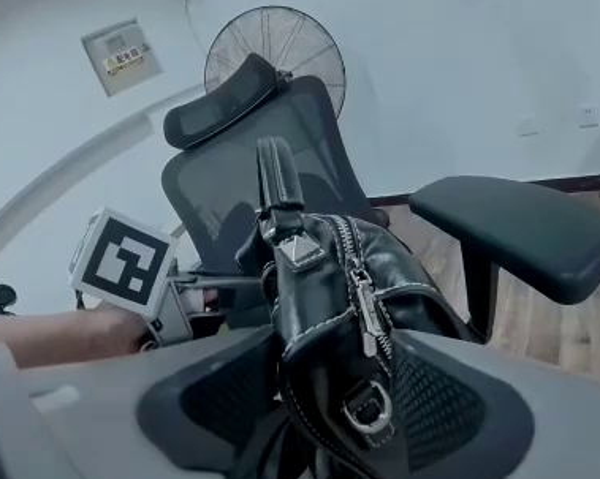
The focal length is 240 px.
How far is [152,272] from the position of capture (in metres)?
0.166

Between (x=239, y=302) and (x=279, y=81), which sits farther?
(x=279, y=81)

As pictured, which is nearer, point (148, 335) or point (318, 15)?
point (148, 335)

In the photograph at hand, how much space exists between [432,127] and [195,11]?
6.315 ft

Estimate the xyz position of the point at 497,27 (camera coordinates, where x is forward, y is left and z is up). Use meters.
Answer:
(0.508, -0.730, 0.803)

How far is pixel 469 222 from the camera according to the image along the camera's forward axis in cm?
16.0

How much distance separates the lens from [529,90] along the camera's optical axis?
1.911ft

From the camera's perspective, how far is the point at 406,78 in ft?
2.932

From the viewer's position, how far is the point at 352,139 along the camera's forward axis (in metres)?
1.305

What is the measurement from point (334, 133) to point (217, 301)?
0.440 m

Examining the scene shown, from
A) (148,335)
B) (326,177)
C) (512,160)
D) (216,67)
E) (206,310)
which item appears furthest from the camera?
(216,67)

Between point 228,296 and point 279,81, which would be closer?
point 228,296

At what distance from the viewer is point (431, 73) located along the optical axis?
2.649ft

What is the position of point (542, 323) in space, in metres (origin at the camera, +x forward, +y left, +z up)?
(0.499, -0.726, -0.281)

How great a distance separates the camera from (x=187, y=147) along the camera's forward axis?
61.1cm

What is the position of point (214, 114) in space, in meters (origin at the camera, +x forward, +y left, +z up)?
(0.592, 0.241, 0.335)

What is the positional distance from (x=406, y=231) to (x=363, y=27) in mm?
1040

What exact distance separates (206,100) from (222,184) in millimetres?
267

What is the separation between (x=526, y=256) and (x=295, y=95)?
58.3cm

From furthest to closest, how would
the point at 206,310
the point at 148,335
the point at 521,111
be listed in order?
the point at 521,111
the point at 206,310
the point at 148,335

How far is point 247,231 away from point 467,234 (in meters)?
0.475

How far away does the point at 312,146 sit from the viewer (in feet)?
1.708

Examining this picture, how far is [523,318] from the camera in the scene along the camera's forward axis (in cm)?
55.0
